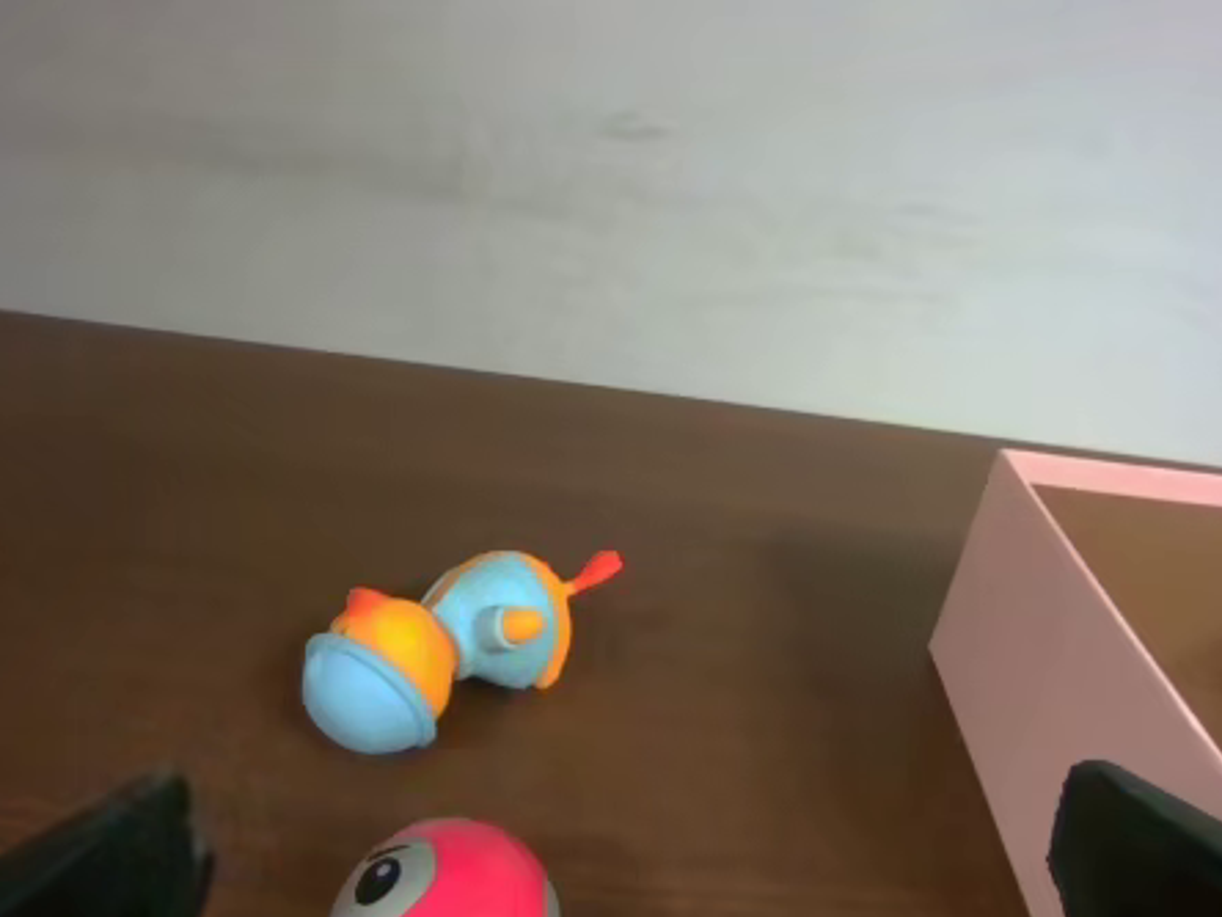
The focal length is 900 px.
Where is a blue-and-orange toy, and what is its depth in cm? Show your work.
Location: (485, 631)
Edge pixels: (304, 691), (569, 617)
Size in pixels = √((569 - 304)² + (691 - 617)²) = 275 px
Physical size ≈ 9.8 cm
Depth = focal length × physical size / size in pixels = 900 × 9.8 / 275 = 32.1 cm
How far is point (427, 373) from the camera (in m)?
0.62
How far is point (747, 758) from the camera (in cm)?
34.0
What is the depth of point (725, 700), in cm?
36.6
